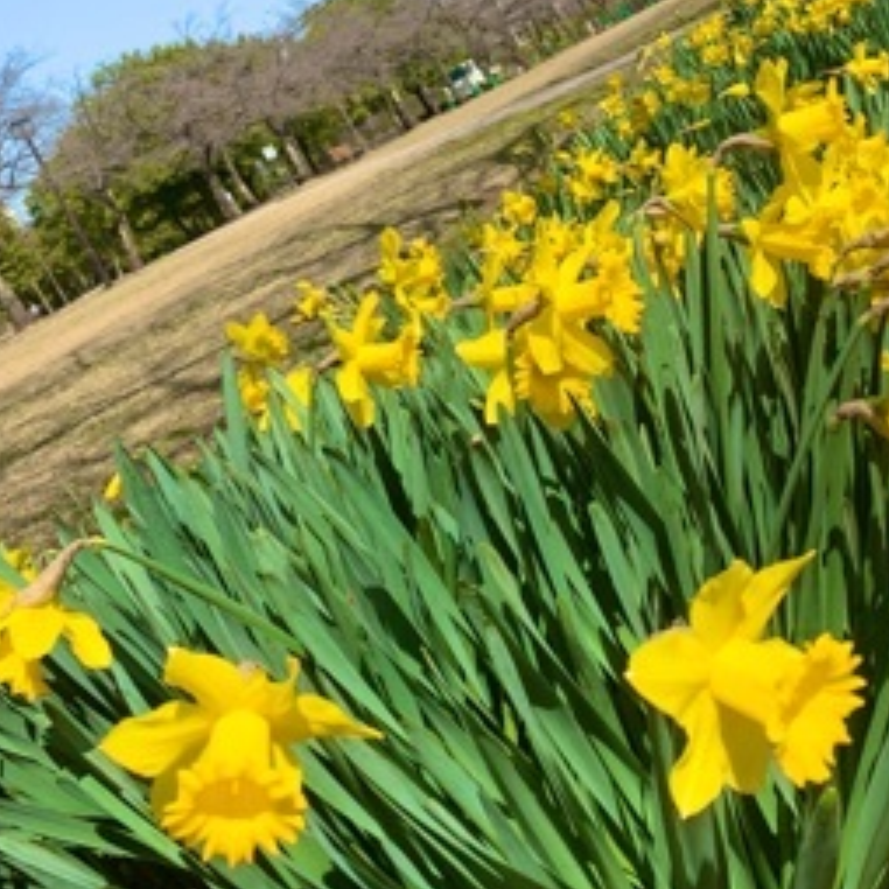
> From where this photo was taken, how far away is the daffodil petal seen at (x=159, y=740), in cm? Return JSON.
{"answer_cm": 54.1}
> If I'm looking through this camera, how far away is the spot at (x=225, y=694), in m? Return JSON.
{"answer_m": 0.540}
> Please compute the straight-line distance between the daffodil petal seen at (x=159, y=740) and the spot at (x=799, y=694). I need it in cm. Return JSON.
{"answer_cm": 21.0}
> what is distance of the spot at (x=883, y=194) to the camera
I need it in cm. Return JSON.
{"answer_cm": 63.7}
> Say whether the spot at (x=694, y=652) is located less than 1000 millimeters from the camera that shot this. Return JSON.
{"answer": true}
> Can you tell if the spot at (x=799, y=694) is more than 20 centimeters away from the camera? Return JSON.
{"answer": true}
